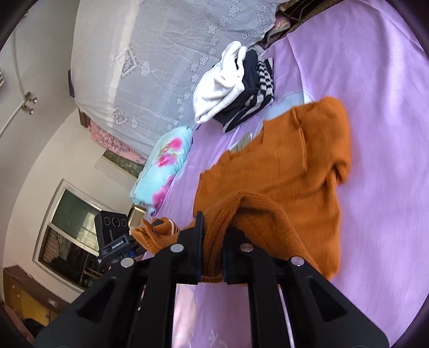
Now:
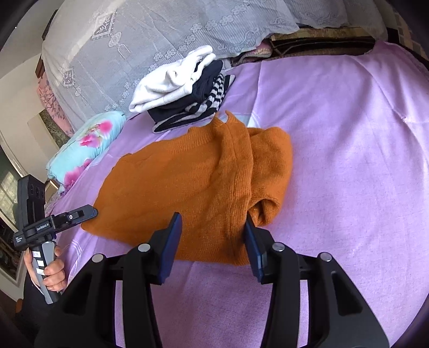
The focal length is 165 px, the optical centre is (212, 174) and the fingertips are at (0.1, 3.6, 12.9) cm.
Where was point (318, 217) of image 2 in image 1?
[381, 165]
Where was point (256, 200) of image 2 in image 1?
[330, 165]
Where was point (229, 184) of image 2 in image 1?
[307, 159]
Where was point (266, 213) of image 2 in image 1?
[341, 173]
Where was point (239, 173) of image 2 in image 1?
[311, 147]
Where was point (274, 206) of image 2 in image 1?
[345, 166]
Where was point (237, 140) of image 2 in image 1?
[301, 119]
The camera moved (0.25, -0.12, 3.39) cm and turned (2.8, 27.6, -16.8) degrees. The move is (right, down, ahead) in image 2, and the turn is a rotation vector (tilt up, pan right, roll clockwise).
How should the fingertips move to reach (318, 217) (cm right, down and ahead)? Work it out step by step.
Same point in image 1: (381, 165)
Lens distortion: too large to triangulate
Estimated depth: about 10.9 cm
Right of the camera: about 8.5 cm
Down from the camera: about 3.4 cm
From the fingertips = (right, down, depth) - fingertips = (8.5, 3.4, 10.9) - (0.1, 3.6, 12.9) = (8.4, -0.2, -2.0) cm
Would closing now pinch that exact spot? no
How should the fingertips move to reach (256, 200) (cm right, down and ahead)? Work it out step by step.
Same point in image 1: (330, 165)
Lens distortion: too large to triangulate
Estimated depth: about 12.5 cm
Right of the camera = (x - centre x) * depth / focal length = (256 - 212) * 12.5 / 165 = 3.3 cm
Down from the camera = (y - centre y) * depth / focal length = (200 - 174) * 12.5 / 165 = 2.0 cm
From the fingertips = (right, down, depth) - fingertips = (3.3, 2.0, 12.5) - (0.1, 3.6, 12.9) = (3.2, -1.6, -0.4) cm
Would closing now pinch that exact spot? maybe
